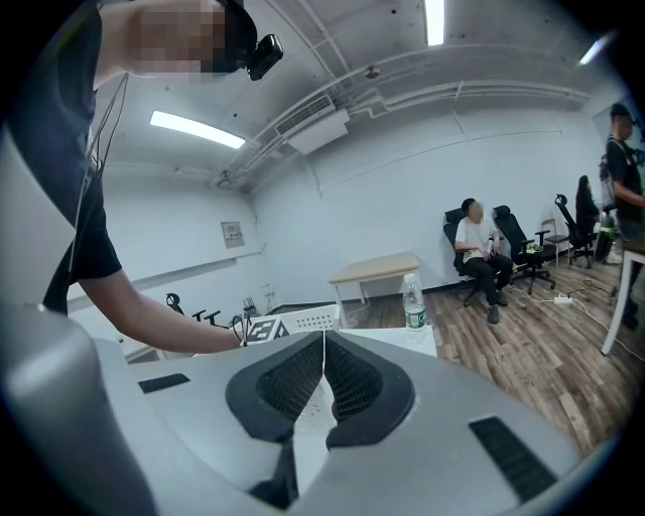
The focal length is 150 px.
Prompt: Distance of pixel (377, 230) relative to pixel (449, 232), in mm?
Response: 1069

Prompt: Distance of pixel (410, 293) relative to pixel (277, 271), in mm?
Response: 3279

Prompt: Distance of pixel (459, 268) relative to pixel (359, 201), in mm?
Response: 1782

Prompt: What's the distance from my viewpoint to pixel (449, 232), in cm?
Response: 165.5

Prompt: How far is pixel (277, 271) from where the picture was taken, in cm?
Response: 341.3

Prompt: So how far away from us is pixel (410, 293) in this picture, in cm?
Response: 42.2

